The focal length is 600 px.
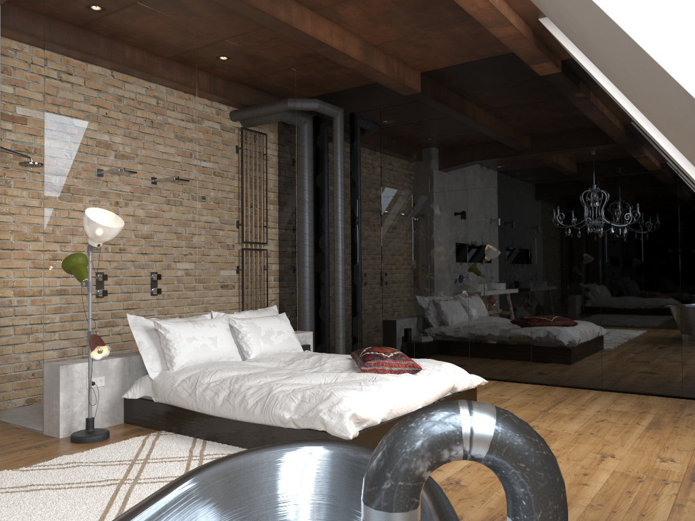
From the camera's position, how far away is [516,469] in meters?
0.95

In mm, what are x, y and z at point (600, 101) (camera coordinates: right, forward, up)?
(2388, 5670, 1499)

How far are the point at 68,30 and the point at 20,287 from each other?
2202mm

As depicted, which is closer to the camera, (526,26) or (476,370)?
(526,26)

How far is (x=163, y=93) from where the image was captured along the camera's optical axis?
16.9ft

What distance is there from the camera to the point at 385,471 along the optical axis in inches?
38.0

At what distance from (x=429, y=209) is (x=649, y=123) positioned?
8.64 ft

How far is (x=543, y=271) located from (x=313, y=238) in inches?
114

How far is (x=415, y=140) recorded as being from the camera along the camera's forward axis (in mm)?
6785

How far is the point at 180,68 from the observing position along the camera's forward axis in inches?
209

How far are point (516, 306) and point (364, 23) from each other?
123 inches

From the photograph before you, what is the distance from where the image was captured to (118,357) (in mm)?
4560

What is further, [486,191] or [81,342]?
[486,191]

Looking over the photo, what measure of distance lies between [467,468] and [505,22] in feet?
11.0

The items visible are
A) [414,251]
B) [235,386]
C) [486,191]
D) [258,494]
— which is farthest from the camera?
[414,251]

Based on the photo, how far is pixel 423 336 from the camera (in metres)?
6.70

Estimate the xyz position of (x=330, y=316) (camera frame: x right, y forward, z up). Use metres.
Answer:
(-0.21, 7.43, -0.69)

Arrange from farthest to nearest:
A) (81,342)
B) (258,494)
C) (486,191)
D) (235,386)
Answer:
(486,191) → (81,342) → (235,386) → (258,494)

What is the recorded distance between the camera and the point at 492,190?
6264 mm

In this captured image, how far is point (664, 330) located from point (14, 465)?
513cm

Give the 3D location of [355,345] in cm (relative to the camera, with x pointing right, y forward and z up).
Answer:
(9, 721, -102)

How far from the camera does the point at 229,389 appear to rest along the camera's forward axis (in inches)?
157

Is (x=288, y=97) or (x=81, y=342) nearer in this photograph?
(x=81, y=342)
